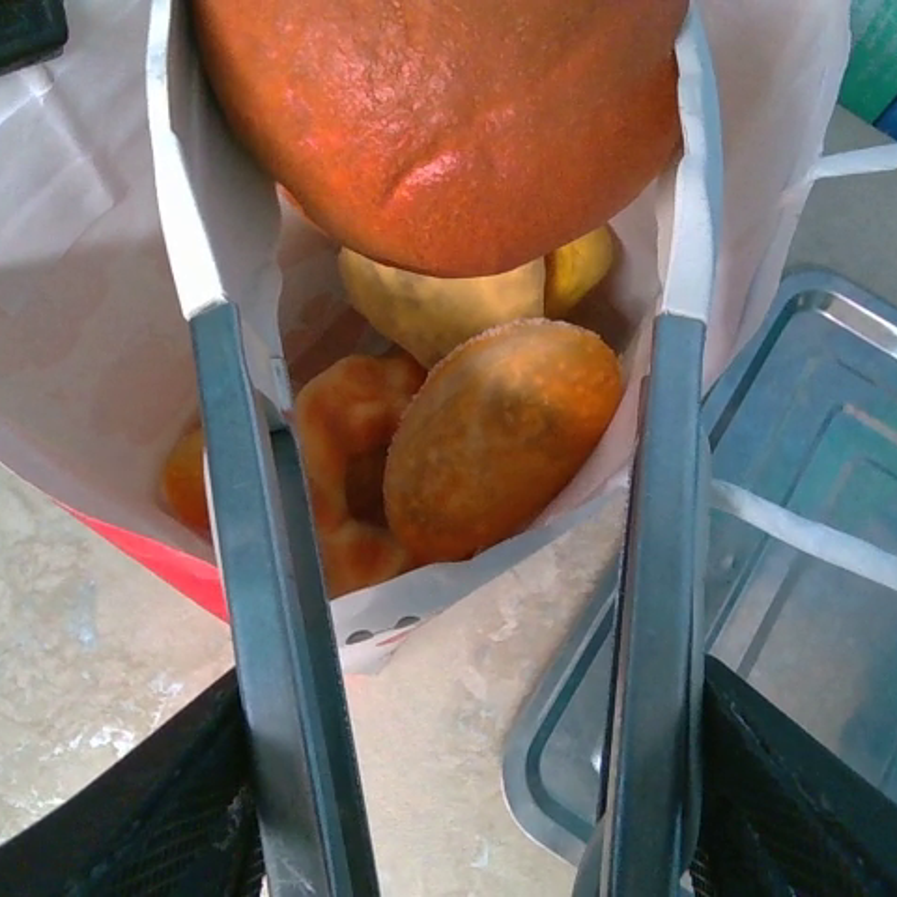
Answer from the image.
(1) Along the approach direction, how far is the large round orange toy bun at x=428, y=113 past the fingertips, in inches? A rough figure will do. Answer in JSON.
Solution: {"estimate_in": 2}
